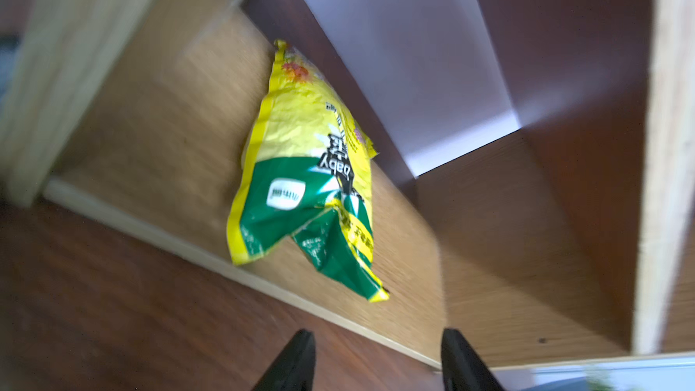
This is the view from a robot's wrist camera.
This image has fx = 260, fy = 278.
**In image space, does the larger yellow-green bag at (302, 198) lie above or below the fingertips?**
Above.

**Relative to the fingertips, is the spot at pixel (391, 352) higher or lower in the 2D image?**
Lower.

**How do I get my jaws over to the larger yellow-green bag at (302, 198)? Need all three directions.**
Left: 3.2 centimeters, then up: 2.7 centimeters, then forward: 4.0 centimeters.

